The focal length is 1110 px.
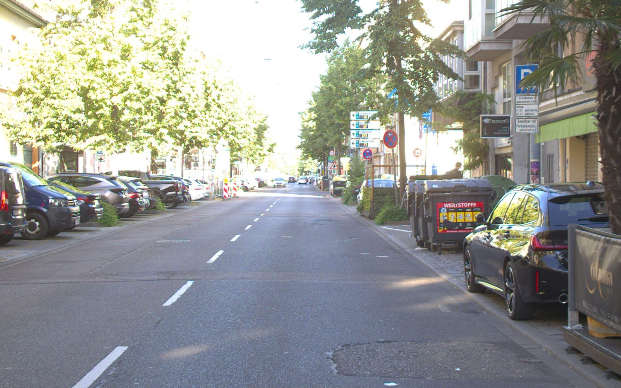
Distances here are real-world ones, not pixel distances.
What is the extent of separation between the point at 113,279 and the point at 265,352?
777 cm

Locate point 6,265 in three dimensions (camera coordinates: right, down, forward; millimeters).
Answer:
(-5427, 1350, 19910)

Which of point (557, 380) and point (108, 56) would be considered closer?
point (557, 380)

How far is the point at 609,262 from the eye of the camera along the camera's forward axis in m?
8.71

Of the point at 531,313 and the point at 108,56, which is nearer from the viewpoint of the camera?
the point at 531,313

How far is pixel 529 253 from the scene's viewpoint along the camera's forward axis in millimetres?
11193

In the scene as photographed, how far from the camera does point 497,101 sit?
42148 mm

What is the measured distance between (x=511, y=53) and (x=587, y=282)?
30.2 metres

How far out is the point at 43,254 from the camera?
890 inches

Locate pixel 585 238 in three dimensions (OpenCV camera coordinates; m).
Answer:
(2.43, 0.42, 9.72)

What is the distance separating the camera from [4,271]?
18821 millimetres

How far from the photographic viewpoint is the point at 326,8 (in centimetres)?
3484

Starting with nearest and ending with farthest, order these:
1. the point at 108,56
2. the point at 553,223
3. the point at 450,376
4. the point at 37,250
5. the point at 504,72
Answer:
the point at 450,376 → the point at 553,223 → the point at 37,250 → the point at 504,72 → the point at 108,56

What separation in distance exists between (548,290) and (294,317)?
2840mm

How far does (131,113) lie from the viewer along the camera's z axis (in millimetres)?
49382

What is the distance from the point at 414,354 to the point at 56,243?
17.5m

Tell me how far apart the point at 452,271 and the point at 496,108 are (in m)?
24.4

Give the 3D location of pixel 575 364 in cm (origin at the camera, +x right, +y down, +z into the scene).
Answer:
(222, 144, 923)

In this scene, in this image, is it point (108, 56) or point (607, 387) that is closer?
point (607, 387)

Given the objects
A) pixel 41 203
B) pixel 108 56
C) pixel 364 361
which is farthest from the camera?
pixel 108 56

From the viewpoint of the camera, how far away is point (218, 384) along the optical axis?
27.1 ft

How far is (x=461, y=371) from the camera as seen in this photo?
9.04m

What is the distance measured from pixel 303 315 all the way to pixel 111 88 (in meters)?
34.1
